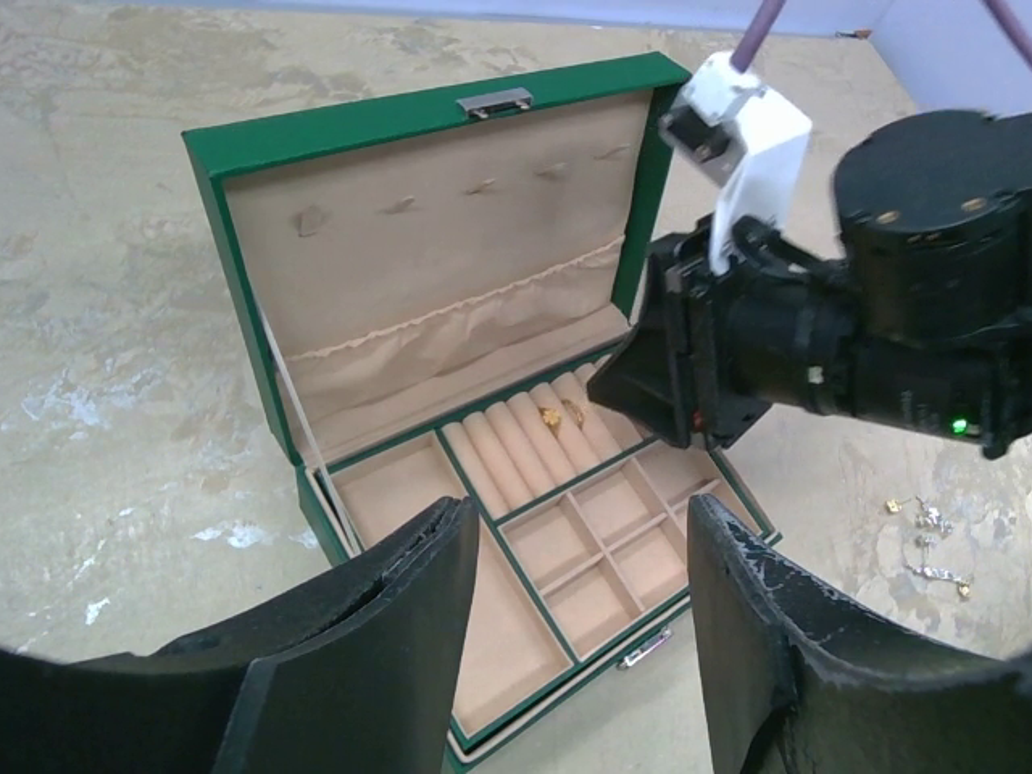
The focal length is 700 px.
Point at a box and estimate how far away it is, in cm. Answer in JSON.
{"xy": [432, 216], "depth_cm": 32.0}
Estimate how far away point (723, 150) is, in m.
0.270
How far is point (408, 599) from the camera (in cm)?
9.5
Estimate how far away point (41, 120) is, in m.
0.458
